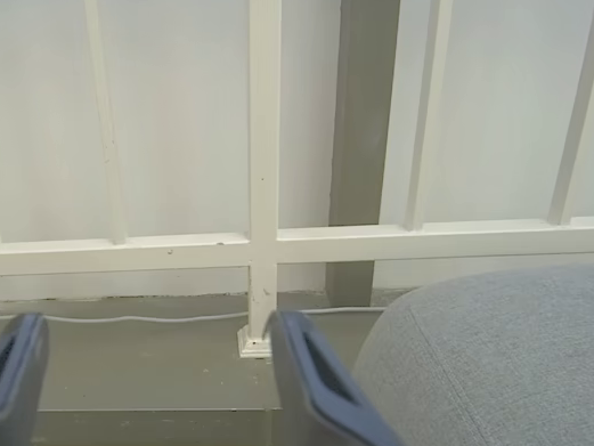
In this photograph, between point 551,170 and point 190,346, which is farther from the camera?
point 551,170

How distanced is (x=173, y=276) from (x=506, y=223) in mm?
533

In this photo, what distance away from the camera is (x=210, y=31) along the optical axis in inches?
35.92

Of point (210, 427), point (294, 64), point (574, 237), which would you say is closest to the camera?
point (210, 427)

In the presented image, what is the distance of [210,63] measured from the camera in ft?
3.052

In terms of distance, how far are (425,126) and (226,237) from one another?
11.13 inches

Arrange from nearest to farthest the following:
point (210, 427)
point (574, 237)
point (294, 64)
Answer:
point (210, 427)
point (574, 237)
point (294, 64)

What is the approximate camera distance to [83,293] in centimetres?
102.0

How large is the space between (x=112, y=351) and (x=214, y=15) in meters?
0.551

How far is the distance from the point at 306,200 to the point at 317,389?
97.0 centimetres

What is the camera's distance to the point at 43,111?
90.7cm

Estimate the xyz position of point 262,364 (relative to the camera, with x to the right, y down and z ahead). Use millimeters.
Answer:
(-47, 204, 812)

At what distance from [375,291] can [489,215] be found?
23.2 cm

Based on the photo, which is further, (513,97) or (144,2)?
(513,97)

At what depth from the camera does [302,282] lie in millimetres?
1091

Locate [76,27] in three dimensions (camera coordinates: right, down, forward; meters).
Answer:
(-0.346, -0.316, 0.871)

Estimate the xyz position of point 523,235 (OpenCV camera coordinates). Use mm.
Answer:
(283, 20, 831)

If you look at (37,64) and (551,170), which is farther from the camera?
(551,170)

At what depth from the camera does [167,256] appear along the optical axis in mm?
768

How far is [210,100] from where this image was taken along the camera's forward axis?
951 millimetres

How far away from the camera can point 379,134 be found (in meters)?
0.956

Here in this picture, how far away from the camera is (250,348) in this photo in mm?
835

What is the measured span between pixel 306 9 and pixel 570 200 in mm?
460
